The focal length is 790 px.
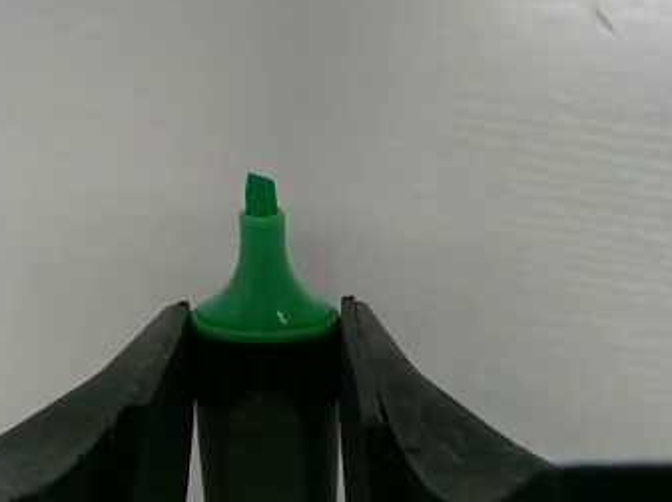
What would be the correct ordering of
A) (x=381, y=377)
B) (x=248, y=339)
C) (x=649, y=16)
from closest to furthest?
(x=381, y=377) < (x=248, y=339) < (x=649, y=16)

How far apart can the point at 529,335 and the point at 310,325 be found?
0.087 metres

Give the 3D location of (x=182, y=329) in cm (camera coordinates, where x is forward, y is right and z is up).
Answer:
(12.9, -2.5, -1.3)

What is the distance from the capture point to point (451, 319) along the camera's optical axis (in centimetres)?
20.6

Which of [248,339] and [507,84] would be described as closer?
[248,339]

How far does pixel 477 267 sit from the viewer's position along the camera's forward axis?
0.666 feet

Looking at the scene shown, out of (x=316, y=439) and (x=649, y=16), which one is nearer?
(x=316, y=439)

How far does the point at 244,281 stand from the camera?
0.135 metres

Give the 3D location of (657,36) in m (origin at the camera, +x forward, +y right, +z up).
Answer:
(0.187, 0.076, 0.051)

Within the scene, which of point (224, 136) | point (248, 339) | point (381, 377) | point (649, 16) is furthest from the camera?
point (224, 136)

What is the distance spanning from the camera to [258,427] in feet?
0.456

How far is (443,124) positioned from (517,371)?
0.066 m

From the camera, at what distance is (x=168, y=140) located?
21.1 cm

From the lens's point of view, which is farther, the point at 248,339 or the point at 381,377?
the point at 248,339

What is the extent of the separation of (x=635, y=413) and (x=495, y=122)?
8.1 cm

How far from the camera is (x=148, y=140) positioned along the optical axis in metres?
0.212

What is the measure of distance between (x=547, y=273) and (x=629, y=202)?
2.6 centimetres

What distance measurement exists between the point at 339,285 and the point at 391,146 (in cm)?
3.9

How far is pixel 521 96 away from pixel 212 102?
0.079 meters

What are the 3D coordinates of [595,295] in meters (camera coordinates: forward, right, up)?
(0.199, 0.064, -0.011)

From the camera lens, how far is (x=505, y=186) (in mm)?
198

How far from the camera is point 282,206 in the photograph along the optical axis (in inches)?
8.21

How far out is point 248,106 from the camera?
8.09 inches
